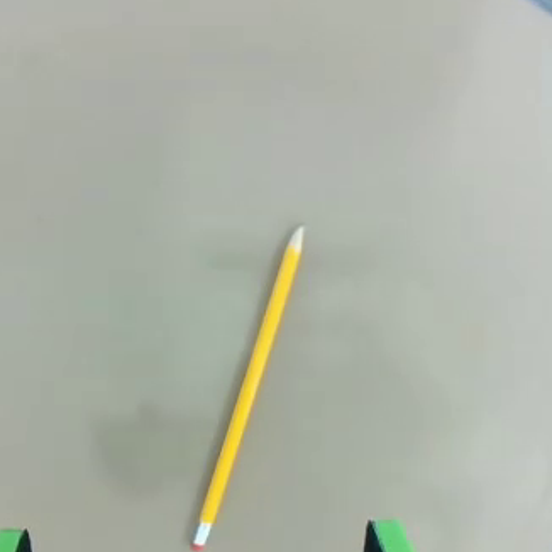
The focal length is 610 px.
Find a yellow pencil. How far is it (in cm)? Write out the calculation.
Location: (259, 358)
Edges: (197, 548), (300, 228)
Span in the image = sqrt((300 - 197)^2 + (548 - 228)^2) = 336 px
True span ≈ 18.0 cm
Depth = focal length * true span / span in the image = 610 * 18.0 / 336 = 32.7 cm
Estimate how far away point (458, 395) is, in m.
0.34
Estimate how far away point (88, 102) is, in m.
0.30
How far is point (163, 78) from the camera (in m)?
0.30
